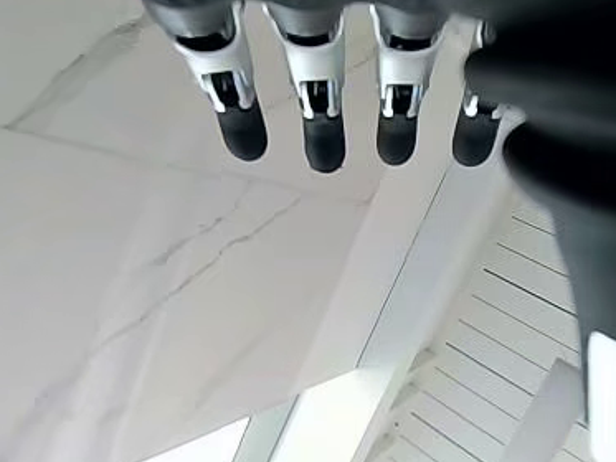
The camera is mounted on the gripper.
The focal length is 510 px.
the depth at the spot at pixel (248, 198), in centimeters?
95.8 centimeters

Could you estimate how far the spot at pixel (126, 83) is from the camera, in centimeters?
72.7 centimeters

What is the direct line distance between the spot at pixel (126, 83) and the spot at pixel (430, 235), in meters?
0.866 meters

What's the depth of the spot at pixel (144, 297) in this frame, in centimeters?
89.9 centimeters

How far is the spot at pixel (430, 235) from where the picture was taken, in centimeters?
135.8 centimeters

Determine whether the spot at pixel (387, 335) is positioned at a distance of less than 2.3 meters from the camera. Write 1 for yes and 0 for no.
1

